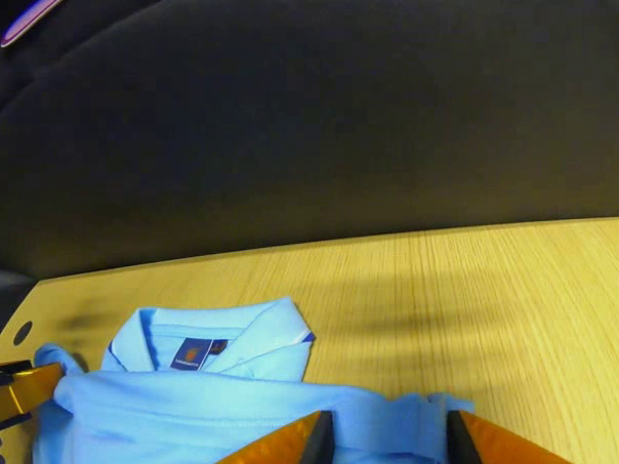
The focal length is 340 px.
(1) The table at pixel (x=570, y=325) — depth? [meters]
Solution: I'd say 0.147 meters.
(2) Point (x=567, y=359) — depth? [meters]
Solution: I'd say 0.131 meters.
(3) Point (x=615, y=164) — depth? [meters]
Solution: I'd say 0.169 meters.
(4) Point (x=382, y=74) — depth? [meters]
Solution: I'd say 0.170 meters.
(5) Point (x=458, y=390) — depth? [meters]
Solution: I'd say 0.145 meters.
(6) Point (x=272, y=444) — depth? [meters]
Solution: I'd say 0.103 meters.
